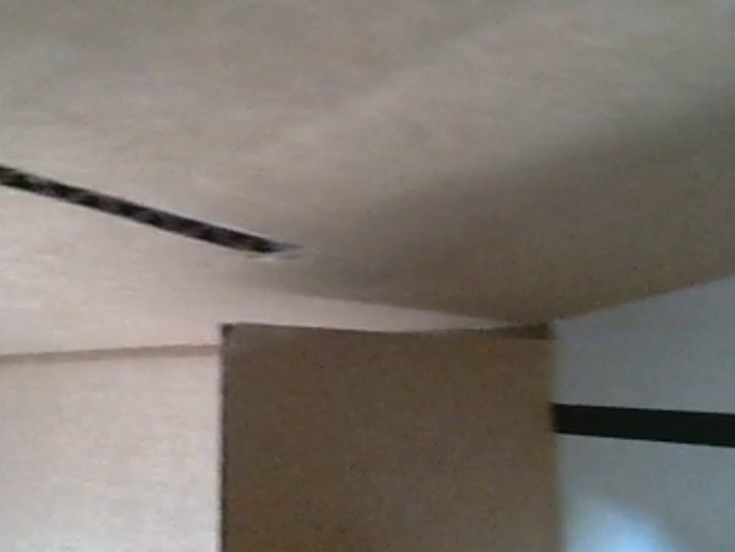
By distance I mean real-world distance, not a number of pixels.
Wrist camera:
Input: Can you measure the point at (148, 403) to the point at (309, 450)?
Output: 8.6 cm
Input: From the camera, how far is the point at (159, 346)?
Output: 16.6 cm
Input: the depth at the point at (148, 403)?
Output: 16.7 cm
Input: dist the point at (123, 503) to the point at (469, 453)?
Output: 9.5 cm
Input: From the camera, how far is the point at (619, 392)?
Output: 10.9 cm
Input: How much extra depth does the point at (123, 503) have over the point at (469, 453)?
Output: 6.4 cm
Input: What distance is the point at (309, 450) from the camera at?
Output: 9.1 cm
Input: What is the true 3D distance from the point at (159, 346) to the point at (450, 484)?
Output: 8.4 cm
